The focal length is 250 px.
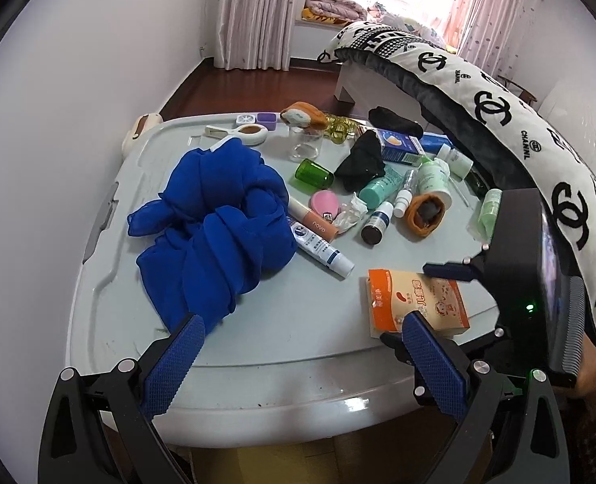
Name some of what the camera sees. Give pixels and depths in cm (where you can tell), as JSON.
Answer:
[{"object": "packet", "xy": [419, 304], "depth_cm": 20.5}, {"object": "orange sock", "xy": [427, 214], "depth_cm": 26.4}, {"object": "green cup", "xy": [315, 174], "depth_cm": 29.3}, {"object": "patterned quilt", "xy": [523, 120]}, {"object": "black cloth", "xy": [363, 160], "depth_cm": 28.9}, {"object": "crumpled white tissue", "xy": [353, 214], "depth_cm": 25.6}]

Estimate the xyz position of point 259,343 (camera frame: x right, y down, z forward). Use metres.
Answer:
(-0.031, 0.082, 0.186)

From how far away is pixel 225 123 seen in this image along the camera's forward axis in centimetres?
35.0

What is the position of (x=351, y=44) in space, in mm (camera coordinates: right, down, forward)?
(214, -831, 769)

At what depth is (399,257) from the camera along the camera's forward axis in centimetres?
25.7

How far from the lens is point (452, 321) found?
0.196m

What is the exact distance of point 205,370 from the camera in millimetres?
166

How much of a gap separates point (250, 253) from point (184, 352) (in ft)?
0.289

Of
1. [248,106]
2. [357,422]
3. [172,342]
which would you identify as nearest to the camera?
[172,342]

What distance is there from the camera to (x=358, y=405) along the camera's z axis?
160 mm

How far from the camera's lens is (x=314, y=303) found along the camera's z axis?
0.700 feet

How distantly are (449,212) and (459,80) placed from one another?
0.386 m

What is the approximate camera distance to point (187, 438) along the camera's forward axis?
0.128 metres

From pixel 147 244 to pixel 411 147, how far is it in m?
0.395

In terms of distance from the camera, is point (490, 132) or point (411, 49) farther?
point (411, 49)

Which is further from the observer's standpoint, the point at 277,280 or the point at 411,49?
the point at 411,49

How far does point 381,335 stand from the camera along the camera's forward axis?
188 millimetres

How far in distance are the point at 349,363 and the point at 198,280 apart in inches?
5.37
